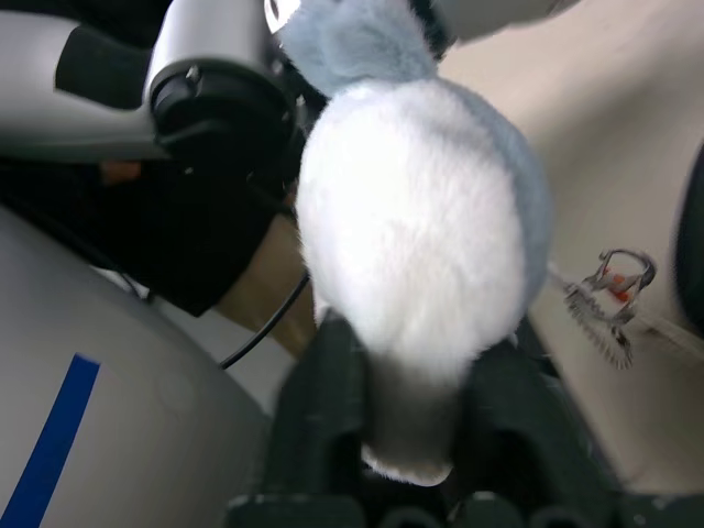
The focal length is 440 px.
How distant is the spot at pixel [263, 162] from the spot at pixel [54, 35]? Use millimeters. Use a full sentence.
Measured point to point, the spot at pixel [54, 35] and the spot at pixel [263, 162] are 123 millimeters apart.
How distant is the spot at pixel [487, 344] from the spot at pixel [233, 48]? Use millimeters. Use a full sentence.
Measured point to point, the spot at pixel [233, 48] and the spot at pixel [487, 344] are 179 millimeters apart.
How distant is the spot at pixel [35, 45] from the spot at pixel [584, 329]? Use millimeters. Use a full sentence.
Measured point to point, the spot at pixel [584, 329] and the spot at pixel [35, 45] are 282 millimeters apart.
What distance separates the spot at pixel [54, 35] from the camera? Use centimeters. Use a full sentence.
In camera coordinates, the spot at pixel [54, 35] has a depth of 21.6 centimeters.
